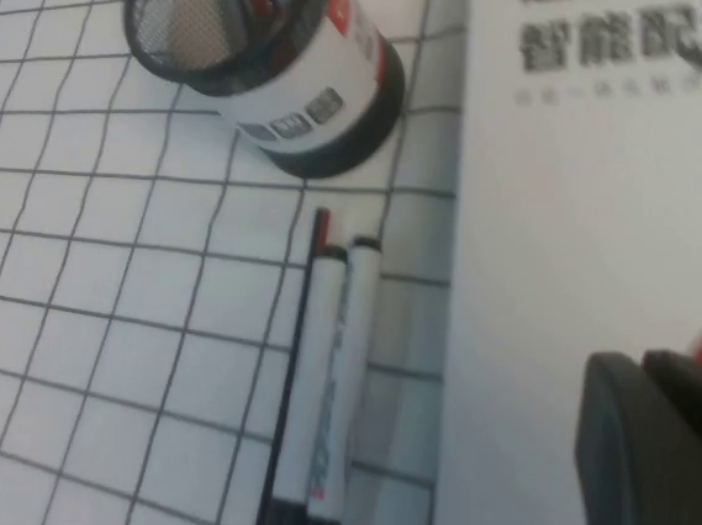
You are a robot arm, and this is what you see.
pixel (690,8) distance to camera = 25.0 centimetres
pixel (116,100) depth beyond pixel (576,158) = 19.8 centimetres
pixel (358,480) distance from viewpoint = 30.1 centimetres
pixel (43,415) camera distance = 38.8 centimetres
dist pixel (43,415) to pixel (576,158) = 29.5 centimetres
